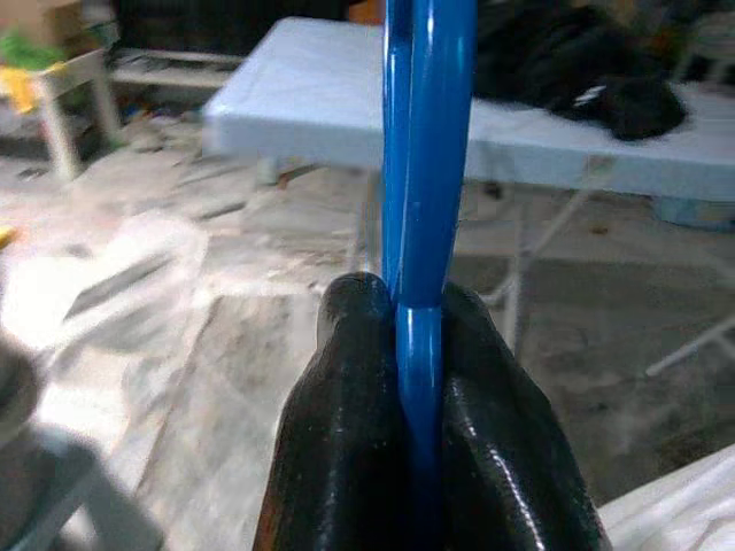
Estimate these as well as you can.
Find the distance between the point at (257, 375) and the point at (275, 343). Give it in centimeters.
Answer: 11.6 centimeters.
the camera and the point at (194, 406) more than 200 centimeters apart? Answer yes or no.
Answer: No.
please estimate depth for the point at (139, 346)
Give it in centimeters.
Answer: 118.5 centimeters.
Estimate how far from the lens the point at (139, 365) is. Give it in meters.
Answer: 1.133 meters.
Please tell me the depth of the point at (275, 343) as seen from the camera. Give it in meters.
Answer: 1.240 meters.
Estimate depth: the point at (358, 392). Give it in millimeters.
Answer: 61 millimeters.
